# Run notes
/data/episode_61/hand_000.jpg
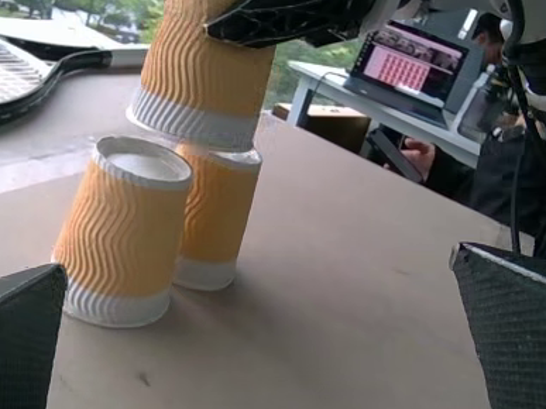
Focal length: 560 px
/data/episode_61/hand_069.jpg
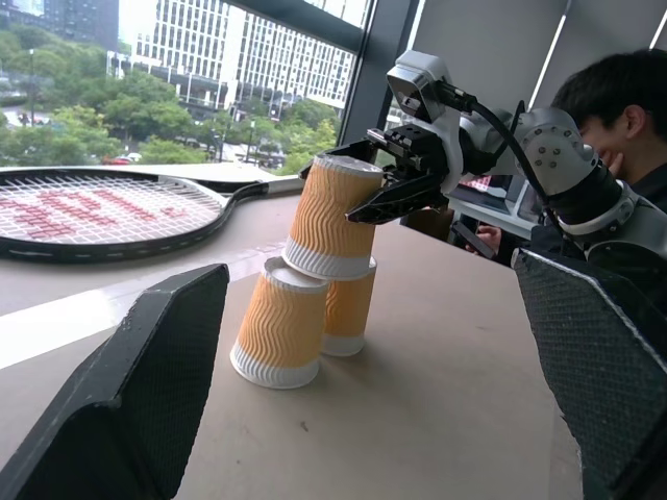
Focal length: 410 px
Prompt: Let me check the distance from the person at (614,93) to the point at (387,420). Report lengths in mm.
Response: 823 millimeters

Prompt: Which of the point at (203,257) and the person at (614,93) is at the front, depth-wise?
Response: The point at (203,257)

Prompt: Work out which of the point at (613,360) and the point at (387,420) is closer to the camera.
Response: The point at (613,360)

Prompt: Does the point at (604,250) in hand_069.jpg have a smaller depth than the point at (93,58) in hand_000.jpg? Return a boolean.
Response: True

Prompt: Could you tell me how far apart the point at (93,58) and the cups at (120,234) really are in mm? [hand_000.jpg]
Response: 472 millimeters

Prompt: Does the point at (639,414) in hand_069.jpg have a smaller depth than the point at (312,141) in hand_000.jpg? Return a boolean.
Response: True

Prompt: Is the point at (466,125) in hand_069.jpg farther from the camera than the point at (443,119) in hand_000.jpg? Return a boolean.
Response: False

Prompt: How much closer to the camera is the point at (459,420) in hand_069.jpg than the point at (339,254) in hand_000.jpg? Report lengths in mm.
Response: 143 millimeters

